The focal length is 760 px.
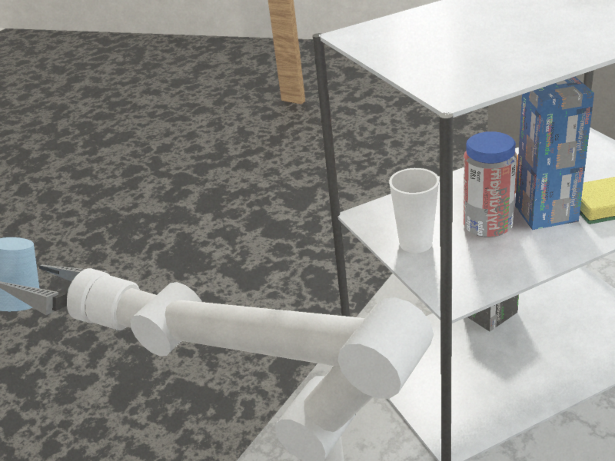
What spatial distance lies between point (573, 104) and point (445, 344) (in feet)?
1.12

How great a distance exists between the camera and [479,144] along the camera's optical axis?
0.99m

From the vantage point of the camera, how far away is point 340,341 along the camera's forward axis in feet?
2.67

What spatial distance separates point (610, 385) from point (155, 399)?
149.1cm

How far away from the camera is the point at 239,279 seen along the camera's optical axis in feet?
9.00

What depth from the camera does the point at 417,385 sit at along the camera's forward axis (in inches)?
47.56

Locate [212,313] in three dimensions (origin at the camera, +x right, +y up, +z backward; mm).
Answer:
(-123, -107, -982)

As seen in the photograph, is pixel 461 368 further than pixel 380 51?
Yes

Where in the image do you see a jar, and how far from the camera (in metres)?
(489,184), 0.990 metres

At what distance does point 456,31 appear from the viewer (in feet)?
3.07

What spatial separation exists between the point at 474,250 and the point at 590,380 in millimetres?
335

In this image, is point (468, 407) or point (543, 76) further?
point (468, 407)

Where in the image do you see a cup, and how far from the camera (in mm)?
(414, 207), 983 mm

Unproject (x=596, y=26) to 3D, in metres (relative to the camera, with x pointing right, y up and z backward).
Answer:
(0.345, 0.243, -0.902)

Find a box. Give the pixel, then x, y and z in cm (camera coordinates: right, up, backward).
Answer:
(553, 153), at (31.9, 10.0, -98.2)

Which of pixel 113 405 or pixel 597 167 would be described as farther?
pixel 113 405

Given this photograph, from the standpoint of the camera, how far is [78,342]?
8.376 ft

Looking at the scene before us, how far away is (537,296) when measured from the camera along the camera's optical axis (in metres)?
1.35

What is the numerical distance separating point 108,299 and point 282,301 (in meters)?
1.55

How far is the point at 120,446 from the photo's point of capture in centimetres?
216.3
